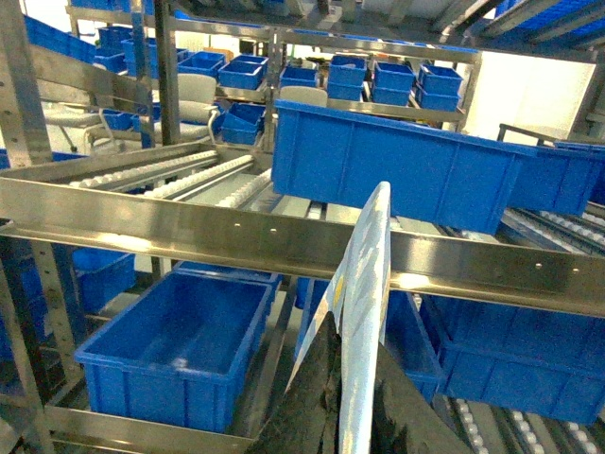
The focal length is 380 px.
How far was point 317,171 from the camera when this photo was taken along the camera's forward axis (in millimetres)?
705

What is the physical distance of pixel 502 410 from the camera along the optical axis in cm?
106.6

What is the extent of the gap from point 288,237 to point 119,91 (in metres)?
0.884

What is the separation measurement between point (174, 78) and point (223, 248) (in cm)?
88.6

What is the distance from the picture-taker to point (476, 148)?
652mm

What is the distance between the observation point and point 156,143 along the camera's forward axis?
1.423 meters

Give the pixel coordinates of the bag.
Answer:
[369,254]

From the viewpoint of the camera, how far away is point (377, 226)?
106 millimetres

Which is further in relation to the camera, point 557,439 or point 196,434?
point 557,439

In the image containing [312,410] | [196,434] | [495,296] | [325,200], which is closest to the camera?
[312,410]

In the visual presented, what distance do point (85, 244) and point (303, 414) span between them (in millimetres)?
682

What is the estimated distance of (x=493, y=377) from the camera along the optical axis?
1.004m

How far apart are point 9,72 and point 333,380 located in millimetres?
857

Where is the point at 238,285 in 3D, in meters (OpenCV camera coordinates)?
(-0.232, 0.159, 1.217)

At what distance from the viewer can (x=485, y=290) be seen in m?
0.611

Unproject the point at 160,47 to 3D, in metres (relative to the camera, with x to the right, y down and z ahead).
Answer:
(-0.472, -0.590, 1.176)

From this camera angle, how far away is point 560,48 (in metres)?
1.193
